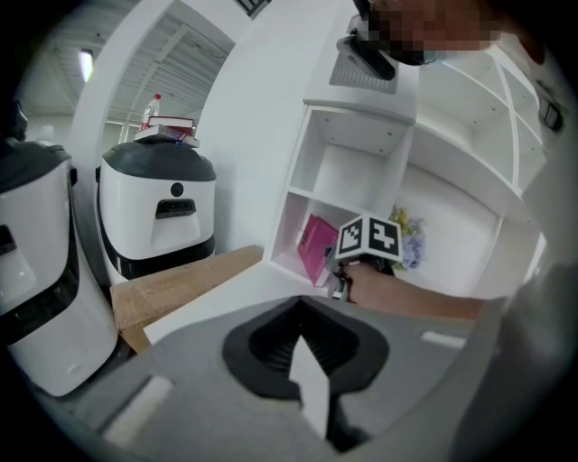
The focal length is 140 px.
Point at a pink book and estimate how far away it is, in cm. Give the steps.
Pixel: (320, 235)
Endpoints: (309, 277), (323, 220)
Apparent size = √((323 − 309)² + (277 − 220)²) = 59 px
Actual size ≈ 19.2 cm
Distance = focal length × actual size / apparent size = 140 × 19.2 / 59 = 45.6 cm
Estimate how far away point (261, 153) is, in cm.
65.7
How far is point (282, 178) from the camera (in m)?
0.368
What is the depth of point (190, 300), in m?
0.312
